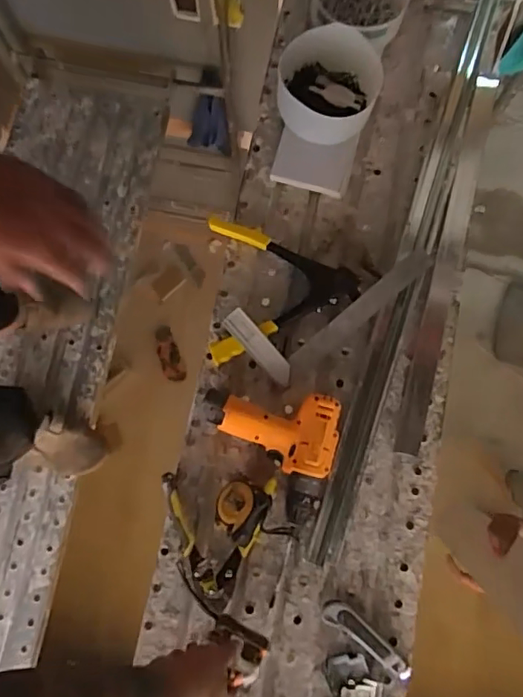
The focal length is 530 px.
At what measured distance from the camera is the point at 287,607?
2.490 ft

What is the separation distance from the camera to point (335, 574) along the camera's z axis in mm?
760

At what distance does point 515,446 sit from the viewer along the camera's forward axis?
246.7 centimetres

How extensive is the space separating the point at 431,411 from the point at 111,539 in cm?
192.5

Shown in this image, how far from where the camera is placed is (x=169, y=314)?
2.662 meters

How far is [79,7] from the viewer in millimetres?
1362

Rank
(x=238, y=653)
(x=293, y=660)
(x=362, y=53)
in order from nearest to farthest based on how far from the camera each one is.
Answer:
(x=238, y=653) → (x=293, y=660) → (x=362, y=53)

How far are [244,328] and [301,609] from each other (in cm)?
40.9

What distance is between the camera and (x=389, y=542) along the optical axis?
0.779 meters

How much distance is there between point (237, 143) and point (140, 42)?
0.415 m

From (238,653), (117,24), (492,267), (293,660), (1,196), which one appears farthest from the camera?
(492,267)

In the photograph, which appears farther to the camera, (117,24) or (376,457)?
(117,24)

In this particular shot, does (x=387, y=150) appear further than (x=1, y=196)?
Yes

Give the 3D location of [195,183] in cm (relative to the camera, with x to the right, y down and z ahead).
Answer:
(-27.9, -69.4, 224.6)

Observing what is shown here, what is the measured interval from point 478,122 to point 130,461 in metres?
1.975

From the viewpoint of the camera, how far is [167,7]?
1.269 m

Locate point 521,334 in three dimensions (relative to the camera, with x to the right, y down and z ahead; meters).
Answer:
(1.197, -0.067, 2.464)

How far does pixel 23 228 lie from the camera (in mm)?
446

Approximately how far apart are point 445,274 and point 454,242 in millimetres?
132

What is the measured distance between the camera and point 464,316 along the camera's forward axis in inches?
101.29

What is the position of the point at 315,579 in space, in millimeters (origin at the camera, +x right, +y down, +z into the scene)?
(78, 336, 776)

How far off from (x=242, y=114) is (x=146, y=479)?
169.8 centimetres

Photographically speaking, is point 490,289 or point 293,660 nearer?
point 293,660
